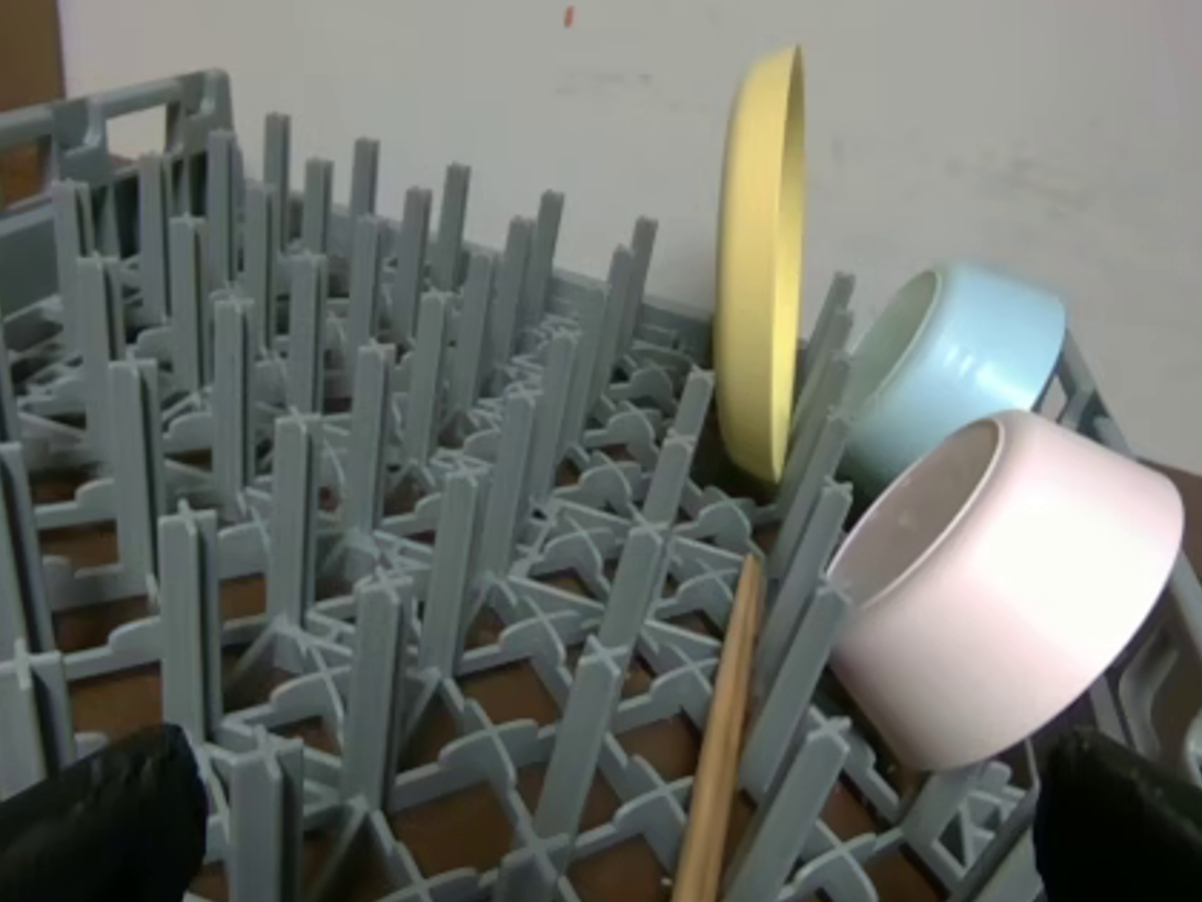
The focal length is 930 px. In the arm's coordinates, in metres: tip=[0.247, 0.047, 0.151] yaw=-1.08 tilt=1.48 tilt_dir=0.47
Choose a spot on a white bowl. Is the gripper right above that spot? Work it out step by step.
White bowl: at (1005, 562)
Spot straight below the gripper: below the picture
Offset right in the picture: about 0.120 m
Offset up in the picture: about 0.131 m
Picture right, in the arm's axes = (cos(yaw), sin(yaw)) = (cos(-1.08), sin(-1.08)) = (0.471, -0.882)
Picture up, in the arm's axes = (-sin(yaw), cos(yaw)) = (0.882, 0.471)
Move = offset right * picture right + offset up * picture up = 0.120 * (0.471, -0.882) + 0.131 * (0.882, 0.471) = (0.172, -0.044) m
New position = tip + move = (0.247, 0.047) + (0.172, -0.044) = (0.419, 0.003) m
Length of the move = sqrt(0.172^2 + (-0.044)^2) = 0.178 m
Lined up (within 0.02 m)? 0.178 >= 0.02, so no
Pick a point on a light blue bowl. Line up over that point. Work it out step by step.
Light blue bowl: at (965, 336)
Spot straight below the gripper: below the picture
Offset right in the picture: about 0.154 m
Offset up in the picture: about 0.273 m
Picture right, in the arm's axes = (cos(yaw), sin(yaw)) = (cos(-1.08), sin(-1.08)) = (0.471, -0.882)
Picture up, in the arm's axes = (-sin(yaw), cos(yaw)) = (0.882, 0.471)
Move = offset right * picture right + offset up * picture up = 0.154 * (0.471, -0.882) + 0.273 * (0.882, 0.471) = (0.313, -0.007) m
New position = tip + move = (0.247, 0.047) + (0.313, -0.007) = (0.560, 0.040) m
Length of the move = sqrt(0.313^2 + (-0.007)^2) = 0.313 m
Lined up to begin with (within 0.02 m)? 0.313 >= 0.02, so no
